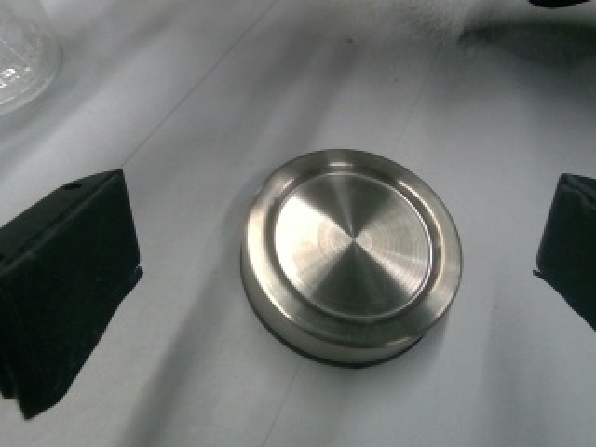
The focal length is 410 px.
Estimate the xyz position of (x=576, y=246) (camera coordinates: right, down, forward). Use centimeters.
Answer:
(5.2, 0.4, 7.3)

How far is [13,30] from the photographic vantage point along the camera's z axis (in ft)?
0.60

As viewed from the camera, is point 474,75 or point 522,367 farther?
point 474,75

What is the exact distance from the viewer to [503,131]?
192mm

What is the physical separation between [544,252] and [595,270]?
11 mm

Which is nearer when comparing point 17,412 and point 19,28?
point 17,412

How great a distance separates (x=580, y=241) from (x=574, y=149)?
15.2 centimetres

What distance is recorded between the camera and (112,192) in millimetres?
74

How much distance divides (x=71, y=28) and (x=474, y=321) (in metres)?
0.21

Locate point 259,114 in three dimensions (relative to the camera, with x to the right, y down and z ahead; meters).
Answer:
(-0.017, -0.048, 0.178)

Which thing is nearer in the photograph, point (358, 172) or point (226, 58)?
point (358, 172)

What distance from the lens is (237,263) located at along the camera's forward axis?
142 mm

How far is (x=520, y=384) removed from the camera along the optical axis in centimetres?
13.1

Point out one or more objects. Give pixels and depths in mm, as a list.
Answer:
- round steel lid (351, 252): 129 mm

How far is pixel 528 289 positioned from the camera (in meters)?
0.15

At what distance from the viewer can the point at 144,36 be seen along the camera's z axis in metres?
0.19

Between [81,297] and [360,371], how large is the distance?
3.52 inches

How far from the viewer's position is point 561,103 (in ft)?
0.69
